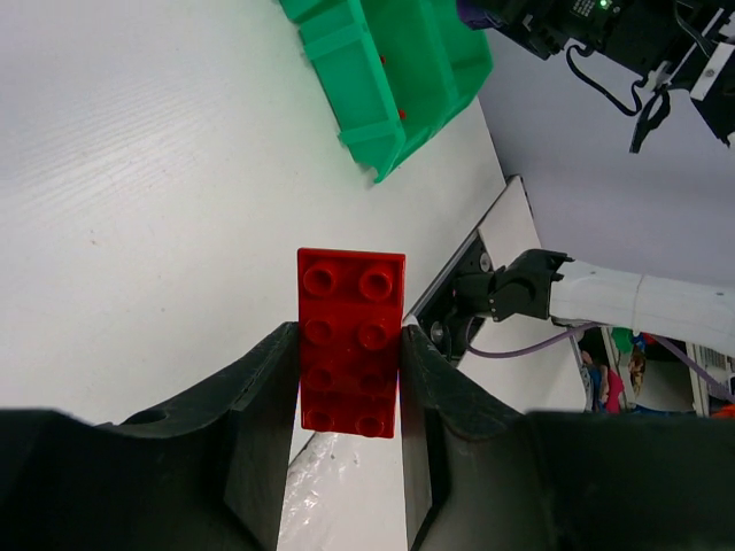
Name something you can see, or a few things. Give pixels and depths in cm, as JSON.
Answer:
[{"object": "green plastic tray", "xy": [370, 129], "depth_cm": 44.6}, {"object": "red rectangular plastic brick", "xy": [351, 327], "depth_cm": 13.1}]

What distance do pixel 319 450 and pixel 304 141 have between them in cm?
30.9

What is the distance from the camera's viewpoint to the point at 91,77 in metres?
0.307

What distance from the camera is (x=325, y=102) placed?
46.6 cm

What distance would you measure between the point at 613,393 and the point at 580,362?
1.659 metres

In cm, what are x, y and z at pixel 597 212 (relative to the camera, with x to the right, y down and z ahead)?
(40.4, -11.9, 76.7)

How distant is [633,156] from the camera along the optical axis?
2.237 feet

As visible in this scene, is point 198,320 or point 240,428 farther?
point 198,320

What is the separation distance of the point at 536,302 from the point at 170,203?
0.404 m

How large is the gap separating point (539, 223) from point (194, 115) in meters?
0.668

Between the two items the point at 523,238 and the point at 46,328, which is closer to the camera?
the point at 46,328

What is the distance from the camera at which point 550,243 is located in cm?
85.2

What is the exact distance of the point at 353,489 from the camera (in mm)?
484

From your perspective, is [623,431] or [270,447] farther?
[270,447]

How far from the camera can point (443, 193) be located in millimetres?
623

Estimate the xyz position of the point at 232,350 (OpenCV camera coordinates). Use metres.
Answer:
(-0.111, 0.059, 0.383)

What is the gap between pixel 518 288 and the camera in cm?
52.8

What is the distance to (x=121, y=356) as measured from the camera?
0.318m
